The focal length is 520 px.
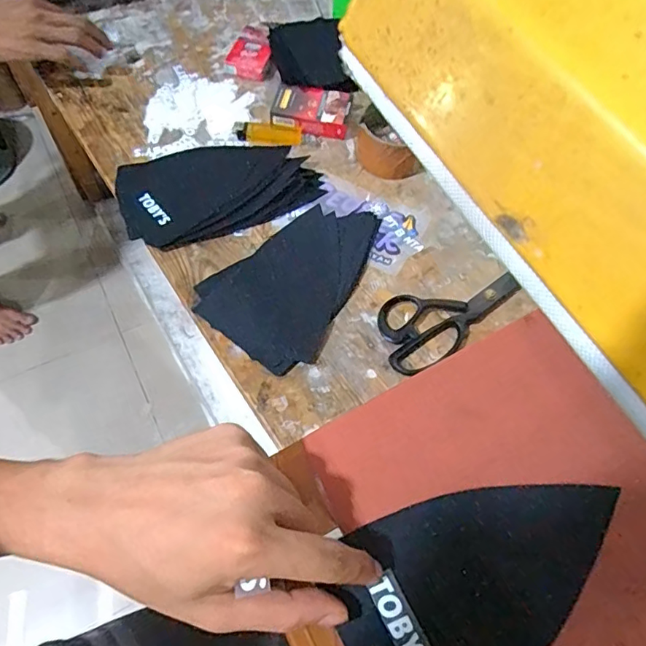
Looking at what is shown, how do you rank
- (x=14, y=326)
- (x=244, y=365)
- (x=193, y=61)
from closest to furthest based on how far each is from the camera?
1. (x=244, y=365)
2. (x=193, y=61)
3. (x=14, y=326)

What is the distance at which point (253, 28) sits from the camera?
68.8 cm

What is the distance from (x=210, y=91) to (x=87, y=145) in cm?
16.5

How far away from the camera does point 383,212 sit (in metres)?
0.576

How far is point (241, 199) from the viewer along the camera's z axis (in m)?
0.569

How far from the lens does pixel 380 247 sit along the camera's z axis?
0.553m

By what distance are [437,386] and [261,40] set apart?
0.558 meters

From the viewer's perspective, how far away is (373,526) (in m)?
0.288

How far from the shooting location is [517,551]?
0.285 metres

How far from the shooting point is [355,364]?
0.488 meters

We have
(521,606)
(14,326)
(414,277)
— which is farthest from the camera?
(14,326)

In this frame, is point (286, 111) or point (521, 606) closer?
point (521, 606)

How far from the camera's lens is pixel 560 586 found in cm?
27.6

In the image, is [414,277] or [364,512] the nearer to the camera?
[364,512]

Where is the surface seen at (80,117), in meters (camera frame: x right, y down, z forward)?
(-0.290, -0.245, 0.623)

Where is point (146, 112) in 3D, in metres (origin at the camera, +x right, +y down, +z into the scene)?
(-0.213, -0.255, 0.631)

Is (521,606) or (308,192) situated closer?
(521,606)

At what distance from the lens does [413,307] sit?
0.514m

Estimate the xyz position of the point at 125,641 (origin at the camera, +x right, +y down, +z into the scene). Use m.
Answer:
(-0.188, 0.302, 0.494)

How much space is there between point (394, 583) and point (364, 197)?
16.56 inches

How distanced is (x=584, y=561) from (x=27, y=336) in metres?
1.338

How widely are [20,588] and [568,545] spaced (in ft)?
3.605

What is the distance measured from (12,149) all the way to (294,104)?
50.23 inches
